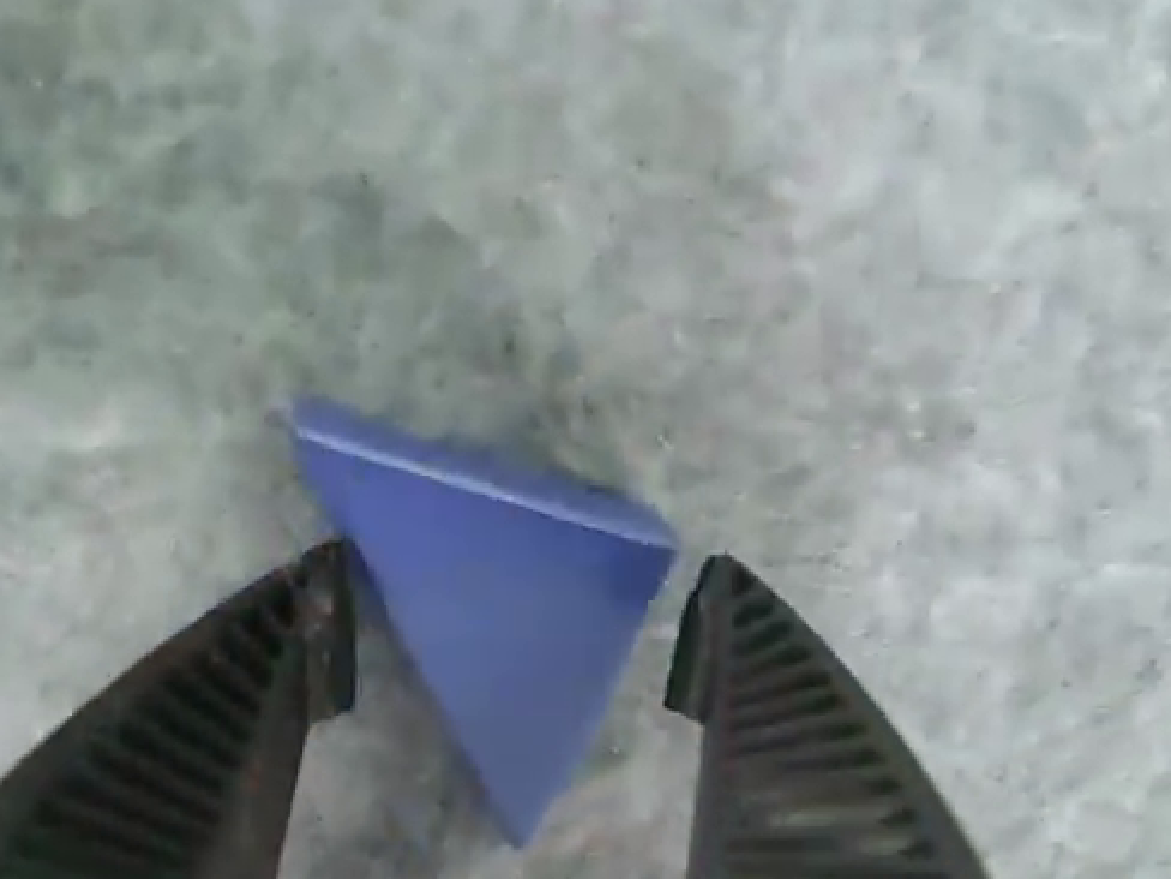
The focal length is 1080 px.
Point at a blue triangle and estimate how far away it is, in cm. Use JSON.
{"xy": [490, 553], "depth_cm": 12.1}
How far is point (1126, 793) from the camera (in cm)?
17.1
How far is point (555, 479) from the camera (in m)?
0.128
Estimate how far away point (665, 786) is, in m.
0.149
